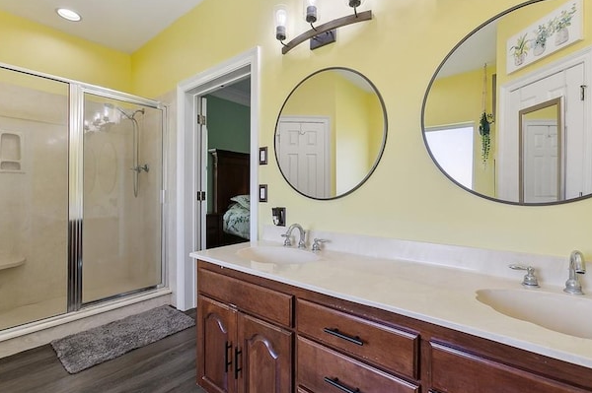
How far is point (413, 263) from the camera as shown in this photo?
123cm

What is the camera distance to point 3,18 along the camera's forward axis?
7.82 ft

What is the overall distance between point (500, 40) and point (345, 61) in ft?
2.24

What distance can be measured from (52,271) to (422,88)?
10.7ft

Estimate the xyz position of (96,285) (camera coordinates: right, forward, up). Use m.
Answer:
(-1.88, 2.55, -0.83)

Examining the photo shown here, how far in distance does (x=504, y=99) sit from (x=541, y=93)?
11 centimetres

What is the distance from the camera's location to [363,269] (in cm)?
115

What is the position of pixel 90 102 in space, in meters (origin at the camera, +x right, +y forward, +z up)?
(-1.86, 2.44, 0.85)

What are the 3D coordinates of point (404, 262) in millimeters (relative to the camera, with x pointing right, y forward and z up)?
(481, 1246, -295)

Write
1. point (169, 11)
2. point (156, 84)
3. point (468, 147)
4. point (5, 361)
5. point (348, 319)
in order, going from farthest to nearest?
point (156, 84), point (169, 11), point (5, 361), point (468, 147), point (348, 319)

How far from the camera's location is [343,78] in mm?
1527

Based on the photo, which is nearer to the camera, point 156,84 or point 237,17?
point 237,17

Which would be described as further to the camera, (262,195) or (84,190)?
(84,190)

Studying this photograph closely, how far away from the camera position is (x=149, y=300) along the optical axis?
2.52 metres

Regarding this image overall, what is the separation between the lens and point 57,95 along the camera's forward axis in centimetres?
244

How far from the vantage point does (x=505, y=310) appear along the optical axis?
0.92m

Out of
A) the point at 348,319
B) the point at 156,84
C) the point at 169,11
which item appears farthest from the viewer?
the point at 156,84

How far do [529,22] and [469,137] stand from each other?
1.46ft

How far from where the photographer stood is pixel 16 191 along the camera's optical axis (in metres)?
2.39

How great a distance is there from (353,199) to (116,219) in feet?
8.25

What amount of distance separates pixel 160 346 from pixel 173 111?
201 centimetres

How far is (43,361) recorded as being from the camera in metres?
1.76

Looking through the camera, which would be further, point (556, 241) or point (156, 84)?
point (156, 84)
